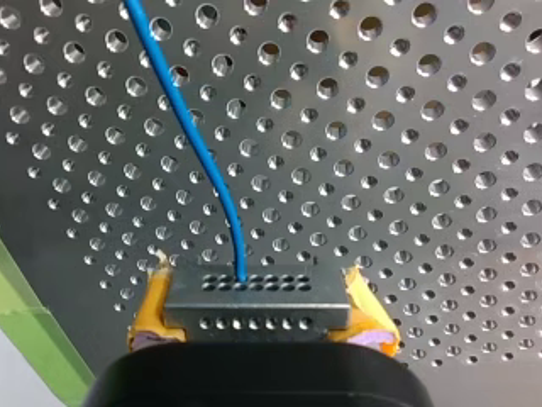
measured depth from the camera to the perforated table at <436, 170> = 23.7 centimeters
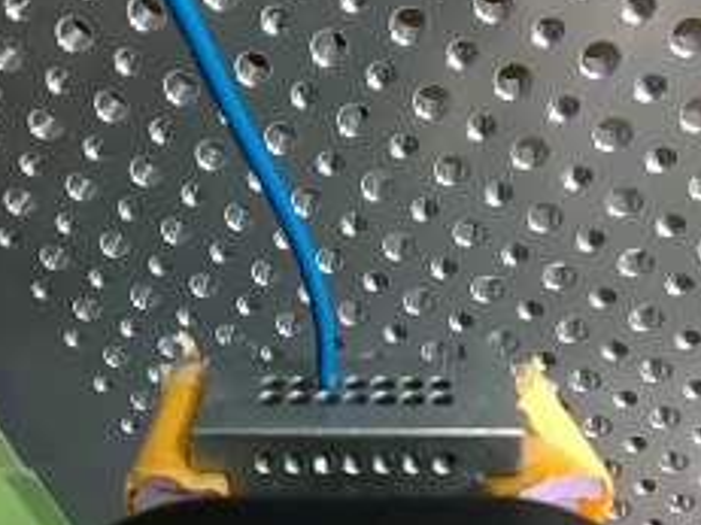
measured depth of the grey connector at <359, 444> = 10.6 centimeters
